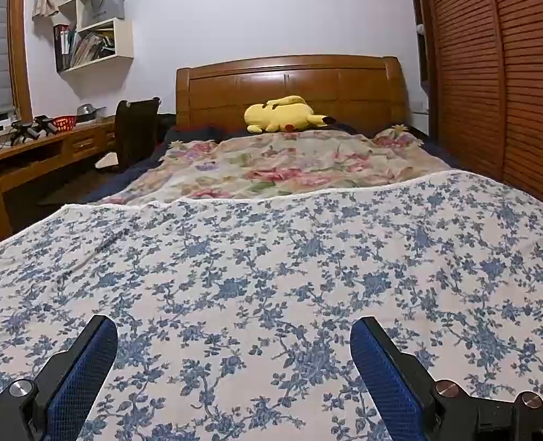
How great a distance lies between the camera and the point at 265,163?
1.253m

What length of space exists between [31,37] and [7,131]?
0.757m

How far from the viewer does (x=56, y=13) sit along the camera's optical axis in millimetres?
1602

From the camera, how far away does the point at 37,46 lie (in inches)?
65.64

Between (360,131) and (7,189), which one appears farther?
(360,131)

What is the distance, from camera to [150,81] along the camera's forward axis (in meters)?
2.094

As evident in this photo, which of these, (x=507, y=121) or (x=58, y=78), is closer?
(x=507, y=121)

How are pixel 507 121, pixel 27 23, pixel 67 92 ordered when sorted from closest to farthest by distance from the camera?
pixel 507 121 < pixel 27 23 < pixel 67 92

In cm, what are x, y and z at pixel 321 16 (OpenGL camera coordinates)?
(34.9, 128.3, -184.7)

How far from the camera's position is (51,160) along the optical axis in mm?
1506

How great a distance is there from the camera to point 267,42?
76.45 inches

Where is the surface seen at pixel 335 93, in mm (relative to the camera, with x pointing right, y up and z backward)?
(394, 757, -1908)

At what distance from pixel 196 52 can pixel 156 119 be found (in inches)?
22.44

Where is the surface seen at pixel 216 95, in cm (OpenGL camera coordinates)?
(-32.7, 77.6, -199.0)

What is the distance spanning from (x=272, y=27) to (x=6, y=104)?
5.710ft

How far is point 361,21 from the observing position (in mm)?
1822

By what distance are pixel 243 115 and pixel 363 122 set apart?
0.723 m

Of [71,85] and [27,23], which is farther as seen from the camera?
[71,85]

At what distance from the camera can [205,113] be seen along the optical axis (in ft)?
6.600

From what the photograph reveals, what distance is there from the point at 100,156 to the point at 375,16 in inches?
77.80

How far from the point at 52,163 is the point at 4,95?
0.645 meters

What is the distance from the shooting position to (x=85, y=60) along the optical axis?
1.896 meters

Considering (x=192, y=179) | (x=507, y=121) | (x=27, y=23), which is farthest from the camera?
(x=27, y=23)
